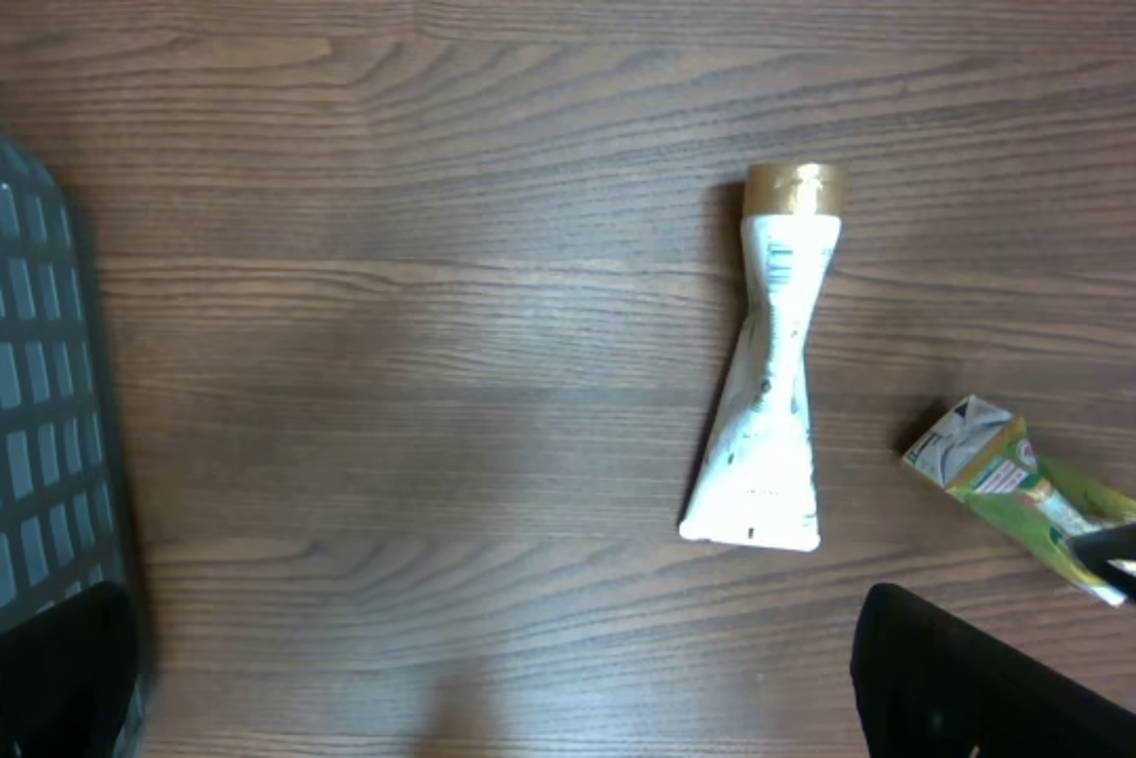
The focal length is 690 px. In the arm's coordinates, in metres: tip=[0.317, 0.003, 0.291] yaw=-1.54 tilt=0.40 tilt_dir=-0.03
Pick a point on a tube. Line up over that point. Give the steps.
Tube: at (749, 506)
Going straight down, the gripper lands at: (469, 410)
Gap right in the picture ≈ 0.156 m
Gap up in the picture ≈ -0.050 m
Picture right, in the arm's axes = (cos(yaw), sin(yaw)) = (cos(-1.54), sin(-1.54)) = (0.031, -1.000)
Picture up, in the arm's axes = (-sin(yaw), cos(yaw)) = (1.000, 0.031)
Move = gap right · picture right + gap up · picture up = 0.156 · (0.031, -1.000) + (-0.050) · (1.000, 0.031) = (-0.045, -0.158) m
Goal = tip + move = (0.317, 0.003) + (-0.045, -0.158) = (0.272, -0.155) m
Length of the move = √((-0.045)² + (-0.158)²) = 0.164 m
Lined up before the move (within 0.02 m)? 0.164 ≥ 0.02, so no
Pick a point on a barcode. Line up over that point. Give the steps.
Barcode: at (779, 253)
Going straight down, the gripper lands at: (469, 410)
Gap right in the picture ≈ 0.152 m
Gap up in the picture ≈ 0.084 m
Picture right, in the arm's axes = (cos(yaw), sin(yaw)) = (cos(-1.54), sin(-1.54)) = (0.031, -1.000)
Picture up, in the arm's axes = (-sin(yaw), cos(yaw)) = (1.000, 0.031)
Move = gap right · picture right + gap up · picture up = 0.152 · (0.031, -1.000) + 0.084 · (1.000, 0.031) = (0.089, -0.149) m
Goal = tip + move = (0.317, 0.003) + (0.089, -0.149) = (0.406, -0.146) m
Length of the move = √(0.089² + (-0.149)²) = 0.174 m
Lined up before the move (within 0.02 m)? 0.174 ≥ 0.02, so no
